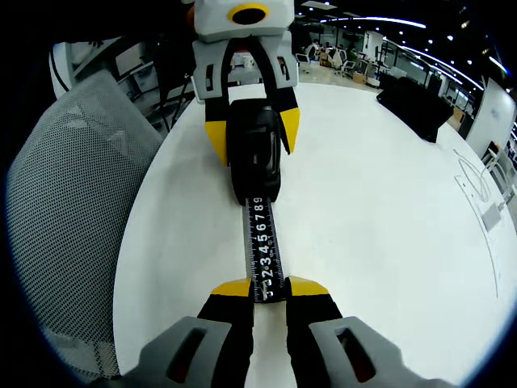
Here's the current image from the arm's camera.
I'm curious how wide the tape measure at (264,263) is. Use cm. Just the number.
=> 2.4
